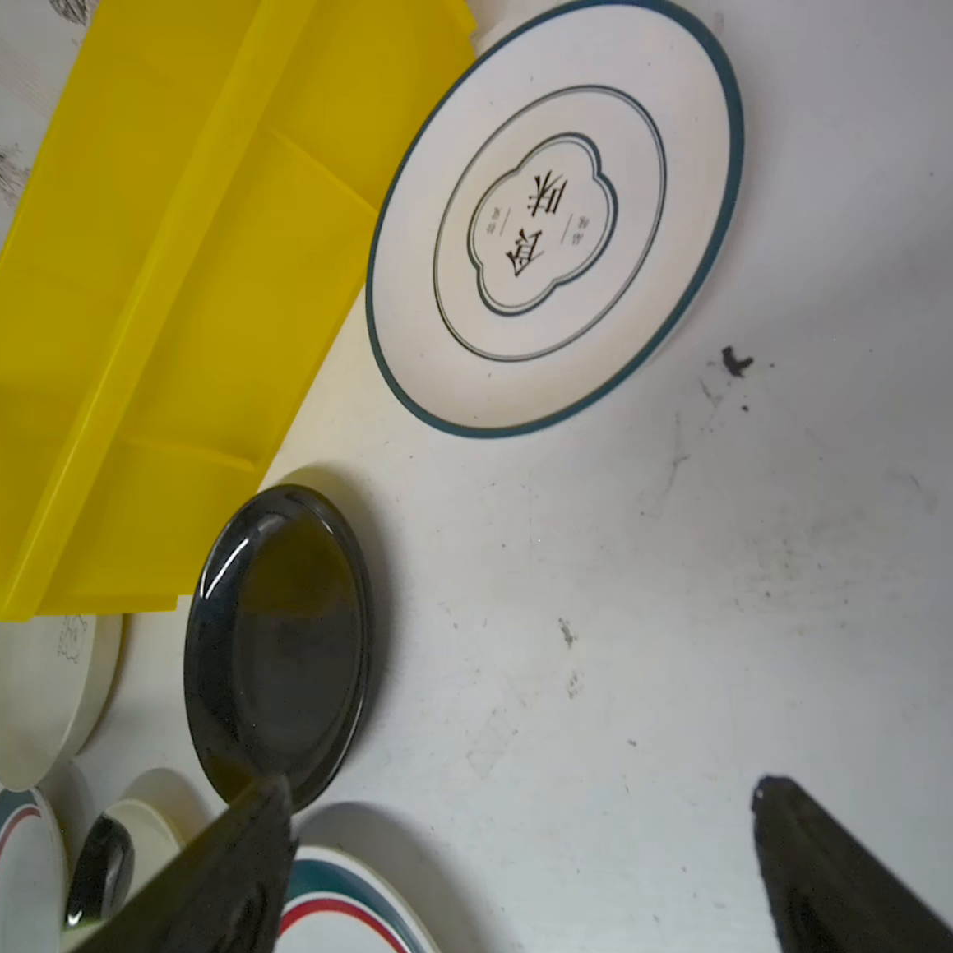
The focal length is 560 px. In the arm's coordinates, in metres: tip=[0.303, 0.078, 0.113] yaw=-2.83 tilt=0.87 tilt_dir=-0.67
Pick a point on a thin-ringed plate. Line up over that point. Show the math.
Thin-ringed plate: pixel (559, 219)
Going straight down, the gripper lands at: (689, 715)
Offset right in the image ≈ -0.043 m
Offset up in the image ≈ 0.190 m
Image right, in the arm's axes = (cos(yaw), sin(yaw)) = (cos(-2.83), sin(-2.83)) = (-0.952, -0.307)
Image up, in the arm's axes = (-sin(yaw), cos(yaw)) = (0.307, -0.952)
Move = offset right · image right + offset up · image up = -0.043 · (-0.952, -0.307) + 0.190 · (0.307, -0.952) = (0.099, -0.168) m
Goal = tip + move = (0.303, 0.078) + (0.099, -0.168) = (0.402, -0.090) m
Distance to move = √(0.099² + (-0.168)²) = 0.195 m
Lined up before moving (within 0.02 m)? 0.195 ≥ 0.02, so no
